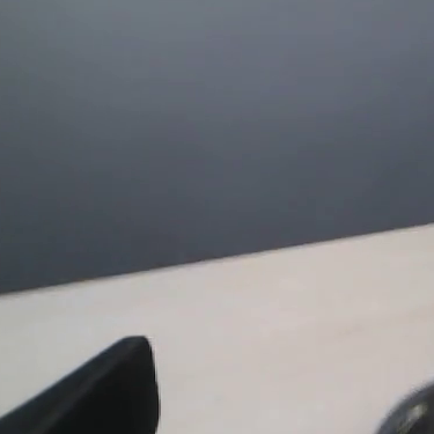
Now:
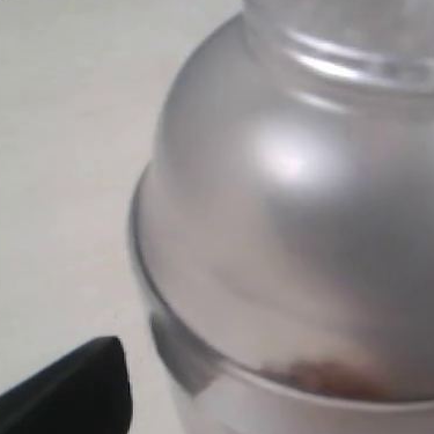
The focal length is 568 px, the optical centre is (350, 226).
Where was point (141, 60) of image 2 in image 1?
[261, 337]
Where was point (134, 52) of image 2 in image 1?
[255, 329]
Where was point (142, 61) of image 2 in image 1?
[262, 338]
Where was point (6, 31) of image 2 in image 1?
[155, 310]
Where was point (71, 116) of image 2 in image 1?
[201, 396]
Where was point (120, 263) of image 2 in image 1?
out of view
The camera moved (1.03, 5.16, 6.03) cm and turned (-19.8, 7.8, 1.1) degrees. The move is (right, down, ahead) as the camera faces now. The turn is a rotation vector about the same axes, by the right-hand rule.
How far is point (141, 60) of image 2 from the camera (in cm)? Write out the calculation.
In image 1: (261, 337)
Lens distortion: small
With the camera's turn undone = (261, 337) rotated by (19.8, -7.8, -1.1) degrees = (180, 141)
Parallax in y = 141 − 60 = 81 px
Pixels from centre = 141 − 226 = -85 px
Depth = (focal length × move down − pixels from centre × move ahead) / parallax = (568 × 5.16 − (-85) × 6.03) / 81 = (2930.88 − (-512.55)) / 81 = 3443.43 / 81 = 42.5 cm
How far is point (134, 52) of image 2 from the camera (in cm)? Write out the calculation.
In image 1: (255, 329)
Lens distortion: small
With the camera's turn undone = (255, 329) rotated by (19.8, -7.8, -1.1) degrees = (173, 133)
Parallax in y = 133 − 52 = 81 px
Pixels from centre = 133 − 226 = -93 px
Depth = (focal length × move down − pixels from centre × move ahead) / parallax = (568 × 5.16 − (-93) × 6.03) / 81 = (2930.88 − (-560.79)) / 81 = 3491.67 / 81 = 43.1 cm
